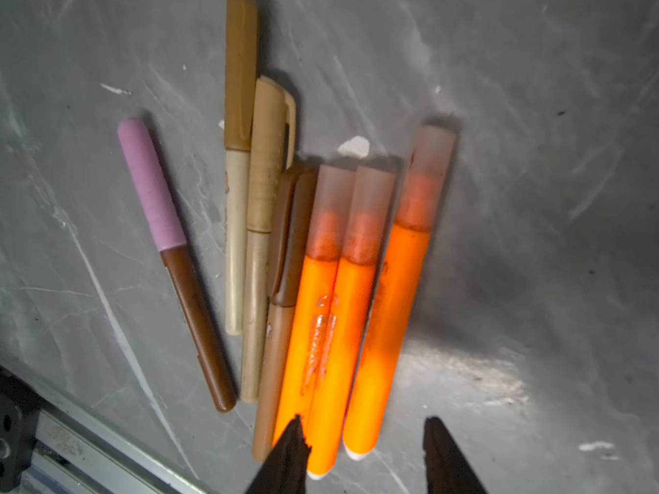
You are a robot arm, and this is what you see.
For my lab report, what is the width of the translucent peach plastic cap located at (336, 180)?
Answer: 14 mm wide.
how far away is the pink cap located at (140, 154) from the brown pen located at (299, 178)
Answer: ~82 mm
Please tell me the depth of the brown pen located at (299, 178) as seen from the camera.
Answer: The depth is 130 mm.
